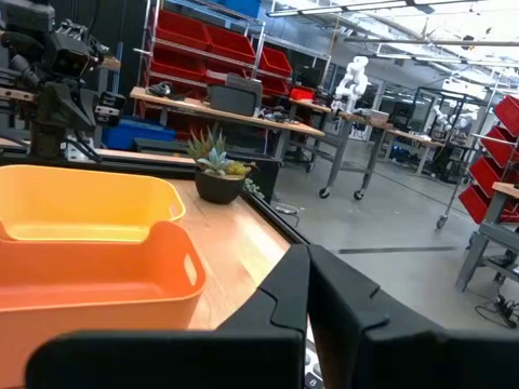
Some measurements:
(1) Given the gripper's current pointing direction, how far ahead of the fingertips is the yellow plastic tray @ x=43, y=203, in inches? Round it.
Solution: 12 in
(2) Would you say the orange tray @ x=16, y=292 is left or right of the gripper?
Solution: left
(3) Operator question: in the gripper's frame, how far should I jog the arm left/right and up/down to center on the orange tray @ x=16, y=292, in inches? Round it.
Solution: left 10 in, then down 5 in
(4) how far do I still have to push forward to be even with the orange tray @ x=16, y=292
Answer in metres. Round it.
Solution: 0.17 m
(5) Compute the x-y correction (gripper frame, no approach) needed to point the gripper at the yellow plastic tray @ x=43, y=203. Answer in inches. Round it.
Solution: left 12 in, then down 4 in
